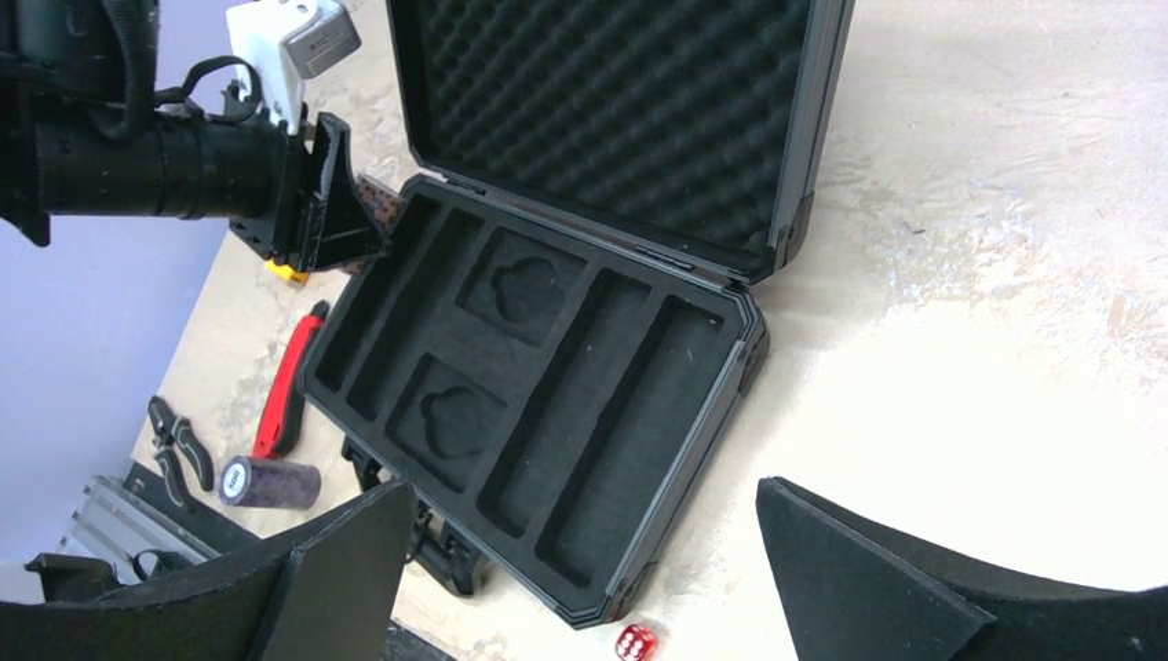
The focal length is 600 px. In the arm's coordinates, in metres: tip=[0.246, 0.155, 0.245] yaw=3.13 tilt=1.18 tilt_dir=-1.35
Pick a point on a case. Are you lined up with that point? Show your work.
Case: at (533, 364)
Where the gripper would land if it went straight down: (783, 537)
Error right in the image ≈ -0.134 m
Error up in the image ≈ 0.108 m
Image right, in the arm's axes = (cos(yaw), sin(yaw)) = (cos(3.13), sin(3.13)) = (-1.000, 0.012)
Image up, in the arm's axes = (-sin(yaw), cos(yaw)) = (-0.012, -1.000)
Move = error right × image right + error up × image up = -0.134 × (-1.000, 0.012) + 0.108 × (-0.012, -1.000) = (0.133, -0.110) m
Goal = tip + move = (0.246, 0.155) + (0.133, -0.110) = (0.379, 0.045) m
Length of the move = √(0.133² + (-0.110)²) = 0.173 m
Lined up (within 0.02 m)? 0.173 ≥ 0.02, so no
